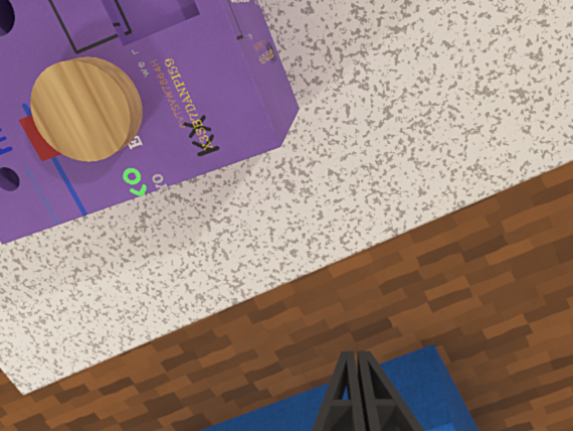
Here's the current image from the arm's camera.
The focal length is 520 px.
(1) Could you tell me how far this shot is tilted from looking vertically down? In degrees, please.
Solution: Roughly 24°.
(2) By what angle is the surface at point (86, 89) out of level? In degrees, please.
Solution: Roughly 0°.
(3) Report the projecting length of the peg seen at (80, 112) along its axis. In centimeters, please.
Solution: Roughly 1.3cm.
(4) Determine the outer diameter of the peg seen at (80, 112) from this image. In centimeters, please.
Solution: Roughly 4.0cm.
